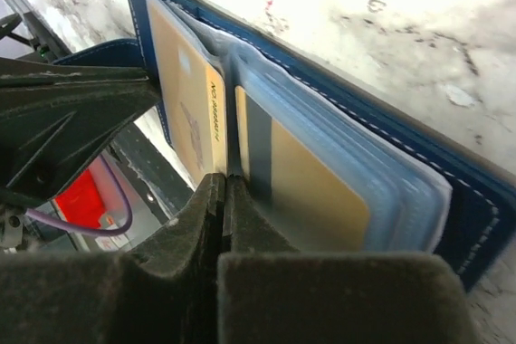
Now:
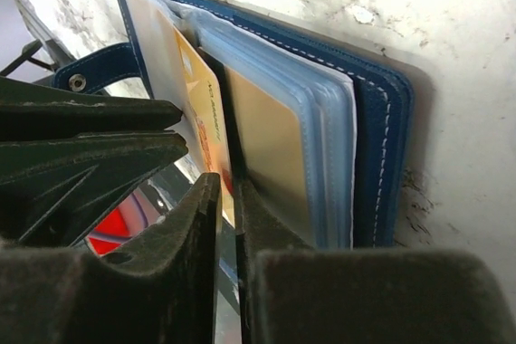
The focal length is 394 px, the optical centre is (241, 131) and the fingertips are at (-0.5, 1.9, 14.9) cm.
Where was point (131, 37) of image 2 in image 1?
[142, 44]
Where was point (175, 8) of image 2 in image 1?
[207, 36]
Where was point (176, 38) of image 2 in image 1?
[207, 70]
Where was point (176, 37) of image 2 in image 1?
[206, 69]
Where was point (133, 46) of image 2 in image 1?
[142, 50]
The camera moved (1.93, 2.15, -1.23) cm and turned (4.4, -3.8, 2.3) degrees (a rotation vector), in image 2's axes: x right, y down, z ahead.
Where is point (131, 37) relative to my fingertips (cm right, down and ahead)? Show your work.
Match in image 1: (142, 44)
Lens distortion: small
Without the rotation = (142, 44) rotated by (-4.4, 3.8, -2.3) degrees = (168, 80)
Disparity in y = 80 - 37 = 43 px
Pixels from centre = 80 - 131 = -51 px
Depth = (focal length * move down - pixels from centre * move ahead) / disparity = (394 * 2.15 - (-51) * (-1.23)) / 43 = (847.1 - 62.73) / 43 = 784.37 / 43 = 18.2 cm
Right of the camera = (x - centre x) * depth / focal length = (131 - 241) * 18.2 / 394 = -5.1 cm
Down from the camera = (y - centre y) * depth / focal length = (37 - 131) * 18.2 / 394 = -4.3 cm
Offset = (right, down, depth) - fingertips = (-5.1, -4.3, 18.2) - (-0.5, 1.9, 14.9) = (-4.6, -6.2, 3.3) cm
Would closing now pinch that exact spot? no
